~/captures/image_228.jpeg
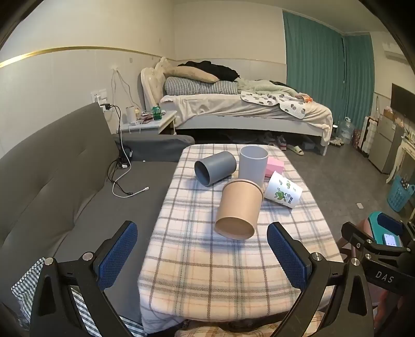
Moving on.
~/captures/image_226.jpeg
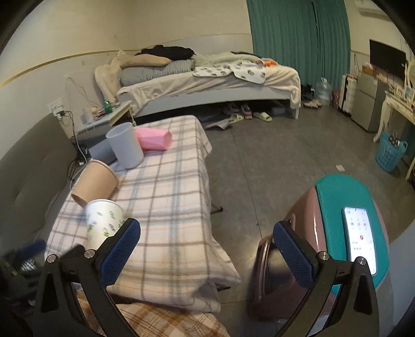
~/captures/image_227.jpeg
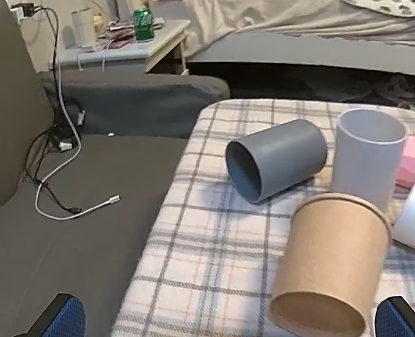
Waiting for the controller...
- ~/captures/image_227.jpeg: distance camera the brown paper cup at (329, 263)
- The camera sees the brown paper cup at (329, 263) at a depth of 221 mm.
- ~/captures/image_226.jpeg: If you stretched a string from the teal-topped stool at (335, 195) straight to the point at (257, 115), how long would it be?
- Between the teal-topped stool at (335, 195) and the point at (257, 115), the distance is 1577 mm.
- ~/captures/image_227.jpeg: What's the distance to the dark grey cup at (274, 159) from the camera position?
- Relative to the camera, the dark grey cup at (274, 159) sits at a depth of 362 mm.
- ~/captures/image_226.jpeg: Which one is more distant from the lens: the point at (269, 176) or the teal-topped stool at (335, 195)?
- Looking at the point at (269, 176) and the teal-topped stool at (335, 195), the one further back is the point at (269, 176).
